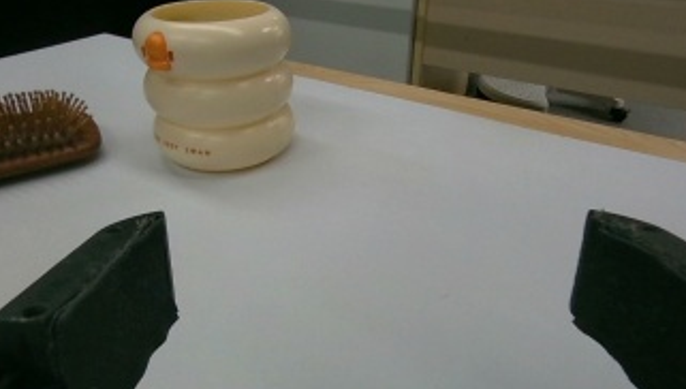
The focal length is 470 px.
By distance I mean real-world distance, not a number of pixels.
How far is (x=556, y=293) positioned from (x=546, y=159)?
0.147 meters

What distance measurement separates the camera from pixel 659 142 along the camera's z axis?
1.370 feet

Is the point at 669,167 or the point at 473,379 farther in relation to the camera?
the point at 669,167

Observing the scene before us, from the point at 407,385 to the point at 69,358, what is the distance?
149 mm

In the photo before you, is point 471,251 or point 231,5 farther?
point 231,5

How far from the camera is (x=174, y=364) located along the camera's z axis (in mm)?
190

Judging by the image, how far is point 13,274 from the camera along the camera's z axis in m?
0.233

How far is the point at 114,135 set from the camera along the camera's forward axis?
37.4cm

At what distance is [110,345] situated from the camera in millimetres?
69

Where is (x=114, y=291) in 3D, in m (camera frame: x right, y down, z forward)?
(-0.036, 0.015, 0.071)

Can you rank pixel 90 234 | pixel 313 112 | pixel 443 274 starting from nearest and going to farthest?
pixel 443 274 → pixel 90 234 → pixel 313 112

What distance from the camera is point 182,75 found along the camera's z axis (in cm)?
28.2

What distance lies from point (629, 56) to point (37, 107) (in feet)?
4.422

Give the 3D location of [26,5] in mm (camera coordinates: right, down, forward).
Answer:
(-873, -522, 1258)

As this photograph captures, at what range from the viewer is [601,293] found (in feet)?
0.303

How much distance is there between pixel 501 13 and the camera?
1.331 meters

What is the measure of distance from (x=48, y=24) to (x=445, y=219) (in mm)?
1470

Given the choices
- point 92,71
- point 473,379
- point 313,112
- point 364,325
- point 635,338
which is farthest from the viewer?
point 92,71

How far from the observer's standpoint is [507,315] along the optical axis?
0.216 metres

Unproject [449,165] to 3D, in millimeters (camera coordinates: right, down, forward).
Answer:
(77, -21, 337)

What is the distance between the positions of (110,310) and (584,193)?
307mm

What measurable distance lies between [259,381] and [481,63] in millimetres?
1416
